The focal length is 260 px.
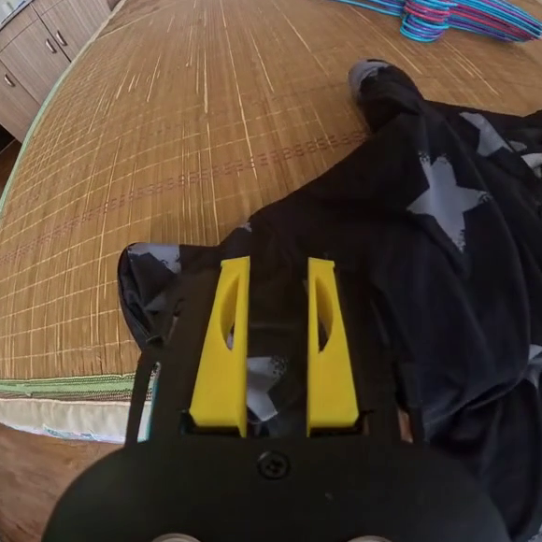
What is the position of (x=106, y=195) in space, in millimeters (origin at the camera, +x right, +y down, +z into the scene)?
(-287, -128, 398)

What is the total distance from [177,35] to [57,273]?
800 millimetres

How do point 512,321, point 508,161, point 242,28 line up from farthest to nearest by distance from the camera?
point 242,28, point 508,161, point 512,321

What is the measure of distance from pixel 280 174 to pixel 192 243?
15.3 centimetres

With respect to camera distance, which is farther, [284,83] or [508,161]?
[284,83]

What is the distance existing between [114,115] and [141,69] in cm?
20.7

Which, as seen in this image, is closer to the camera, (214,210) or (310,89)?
(214,210)

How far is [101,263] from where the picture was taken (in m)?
0.35

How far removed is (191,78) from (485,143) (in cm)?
58.3

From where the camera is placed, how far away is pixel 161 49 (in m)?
0.58

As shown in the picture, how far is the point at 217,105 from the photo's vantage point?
0.43 meters

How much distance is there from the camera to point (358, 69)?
0.32 metres

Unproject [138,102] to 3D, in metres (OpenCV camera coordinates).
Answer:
(-0.309, -0.382, 0.486)

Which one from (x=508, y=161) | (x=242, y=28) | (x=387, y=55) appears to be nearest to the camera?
(x=508, y=161)

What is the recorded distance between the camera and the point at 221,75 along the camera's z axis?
0.46 metres

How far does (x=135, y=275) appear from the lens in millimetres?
281

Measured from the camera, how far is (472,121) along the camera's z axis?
0.853ft

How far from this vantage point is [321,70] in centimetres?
41.7

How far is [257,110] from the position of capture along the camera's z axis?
40.4 centimetres

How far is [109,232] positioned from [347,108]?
17.00 inches

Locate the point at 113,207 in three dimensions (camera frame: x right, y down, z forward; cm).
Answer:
(-26.1, -10.1, 38.4)

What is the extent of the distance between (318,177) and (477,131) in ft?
0.78

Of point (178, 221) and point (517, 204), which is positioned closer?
point (517, 204)
